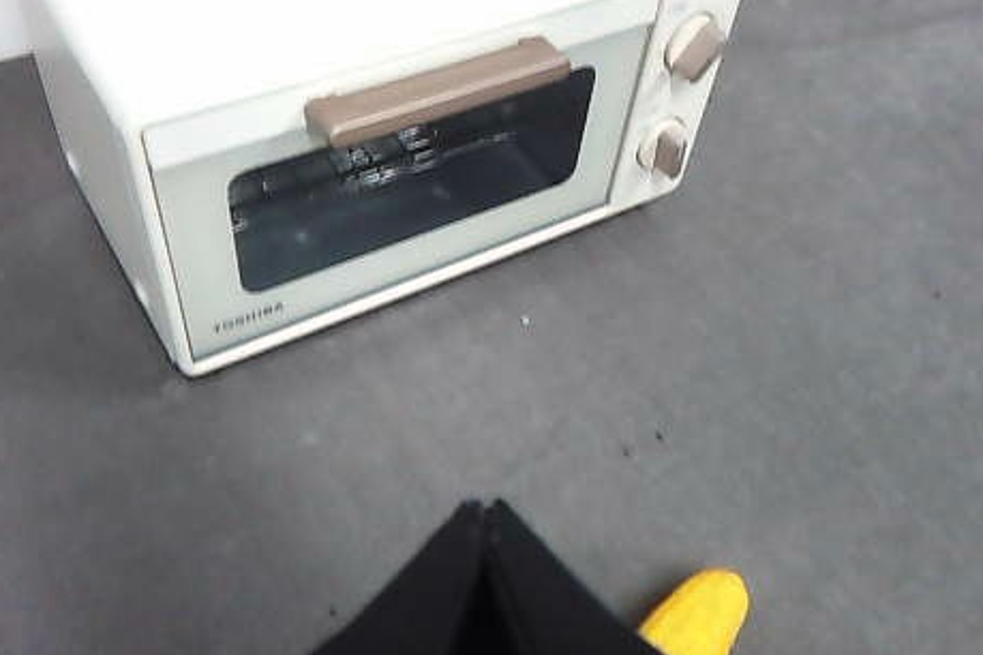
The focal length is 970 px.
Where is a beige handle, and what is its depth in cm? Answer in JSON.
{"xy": [369, 112], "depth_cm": 44.7}
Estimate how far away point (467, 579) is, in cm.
10.6
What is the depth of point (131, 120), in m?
0.413
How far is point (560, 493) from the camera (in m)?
0.549
